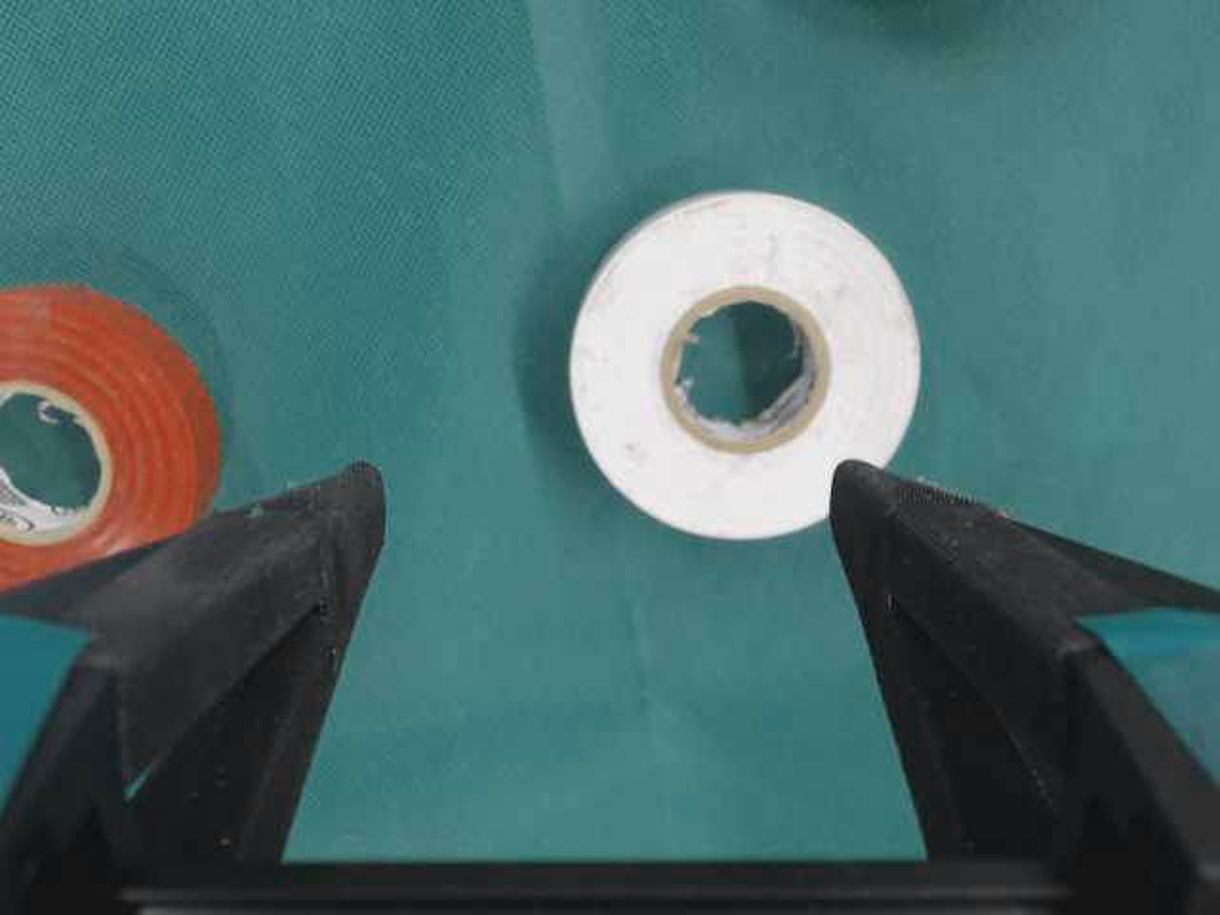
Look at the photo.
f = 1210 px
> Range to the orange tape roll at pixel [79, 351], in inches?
10.2
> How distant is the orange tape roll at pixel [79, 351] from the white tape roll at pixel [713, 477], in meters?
0.140
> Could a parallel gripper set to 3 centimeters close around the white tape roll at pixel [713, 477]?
No.
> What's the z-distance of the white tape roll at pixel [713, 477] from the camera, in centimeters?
26.8
